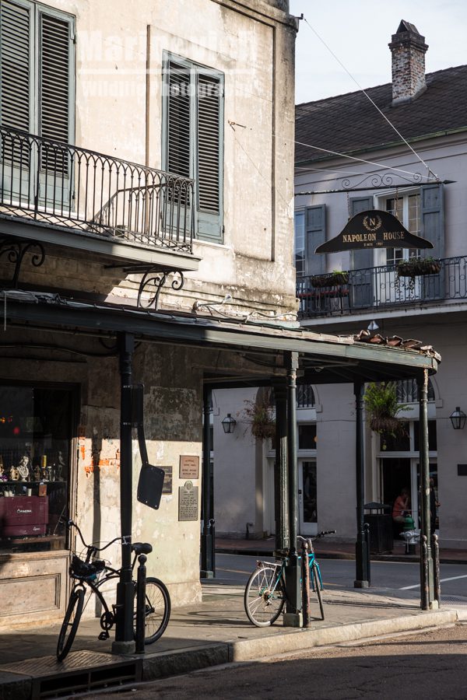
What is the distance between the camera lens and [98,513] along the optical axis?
39.7 ft

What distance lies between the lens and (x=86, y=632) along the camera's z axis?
1089 centimetres

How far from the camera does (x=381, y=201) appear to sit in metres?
25.9

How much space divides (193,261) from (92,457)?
8.57 feet

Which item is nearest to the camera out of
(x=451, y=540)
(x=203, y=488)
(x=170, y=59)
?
(x=170, y=59)

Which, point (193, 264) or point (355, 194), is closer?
point (193, 264)

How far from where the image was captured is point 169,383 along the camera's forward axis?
43.3 ft

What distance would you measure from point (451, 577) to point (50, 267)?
33.9ft

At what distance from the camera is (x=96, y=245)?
1112cm

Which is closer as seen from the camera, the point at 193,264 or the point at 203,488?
the point at 193,264

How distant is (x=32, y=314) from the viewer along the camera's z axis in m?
9.34

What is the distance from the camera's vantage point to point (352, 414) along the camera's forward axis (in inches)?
1009

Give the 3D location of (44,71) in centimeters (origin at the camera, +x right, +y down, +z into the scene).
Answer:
(-218, -321, 1188)

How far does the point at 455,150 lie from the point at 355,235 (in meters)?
9.32

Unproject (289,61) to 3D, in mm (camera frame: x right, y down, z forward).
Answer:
(816, -4239, 15086)

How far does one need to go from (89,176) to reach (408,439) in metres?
14.8

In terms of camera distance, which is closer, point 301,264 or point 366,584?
point 366,584

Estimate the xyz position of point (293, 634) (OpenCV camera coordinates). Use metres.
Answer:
(0.63, 3.03, 10.97)

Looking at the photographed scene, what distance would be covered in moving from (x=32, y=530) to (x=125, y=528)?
191 cm

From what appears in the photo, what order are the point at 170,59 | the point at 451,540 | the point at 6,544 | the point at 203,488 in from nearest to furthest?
the point at 6,544 → the point at 170,59 → the point at 203,488 → the point at 451,540

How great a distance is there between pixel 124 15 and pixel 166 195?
2.52 m

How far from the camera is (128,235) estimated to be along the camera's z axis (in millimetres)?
12117

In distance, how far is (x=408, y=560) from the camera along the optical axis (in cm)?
2150
